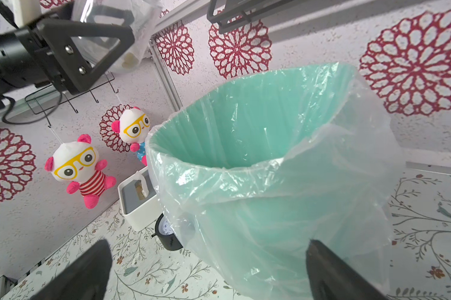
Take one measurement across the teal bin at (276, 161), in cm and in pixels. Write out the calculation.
Physical size ≈ 21.9 cm
Edges: (180, 241), (396, 142)
Size in the image = √((396 - 180)² + (241 - 142)²) = 238 px
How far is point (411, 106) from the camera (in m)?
0.380
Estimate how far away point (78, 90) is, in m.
0.215
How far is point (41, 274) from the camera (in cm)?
52.6
